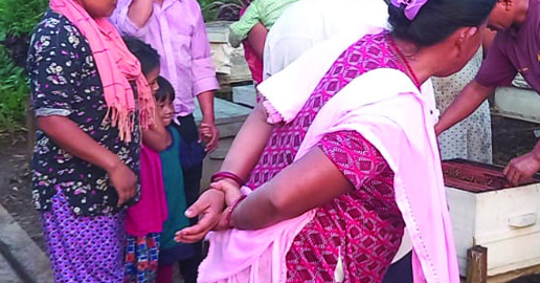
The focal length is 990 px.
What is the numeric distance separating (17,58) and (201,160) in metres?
4.17

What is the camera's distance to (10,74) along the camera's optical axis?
8.45 metres

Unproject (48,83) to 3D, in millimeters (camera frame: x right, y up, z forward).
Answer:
(-700, 184, 3275)

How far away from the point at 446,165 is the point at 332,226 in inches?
89.6

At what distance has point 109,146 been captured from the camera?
346 cm

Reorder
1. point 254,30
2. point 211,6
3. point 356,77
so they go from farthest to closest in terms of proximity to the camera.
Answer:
point 211,6
point 254,30
point 356,77

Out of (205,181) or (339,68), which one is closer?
(339,68)

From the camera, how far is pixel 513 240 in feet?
13.1

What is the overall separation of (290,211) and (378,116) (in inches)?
11.7

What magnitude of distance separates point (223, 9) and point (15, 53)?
7.72 ft

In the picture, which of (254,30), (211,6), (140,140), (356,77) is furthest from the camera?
(211,6)

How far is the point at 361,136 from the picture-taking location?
2278 mm

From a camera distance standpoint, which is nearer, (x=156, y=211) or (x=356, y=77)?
(x=356, y=77)

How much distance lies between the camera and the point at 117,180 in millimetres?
3402

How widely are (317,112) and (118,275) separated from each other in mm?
1464

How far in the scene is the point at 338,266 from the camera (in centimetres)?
246

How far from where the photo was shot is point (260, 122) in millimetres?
2709

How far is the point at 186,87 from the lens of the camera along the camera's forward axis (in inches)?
182

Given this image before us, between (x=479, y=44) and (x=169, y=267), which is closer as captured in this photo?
(x=479, y=44)

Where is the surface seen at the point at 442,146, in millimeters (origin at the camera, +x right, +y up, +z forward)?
(925, -24, 5287)

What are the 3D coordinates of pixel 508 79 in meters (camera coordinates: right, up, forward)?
(1.03, 0.27, 4.23)

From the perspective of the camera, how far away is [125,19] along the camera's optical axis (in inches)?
172

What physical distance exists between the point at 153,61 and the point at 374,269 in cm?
162
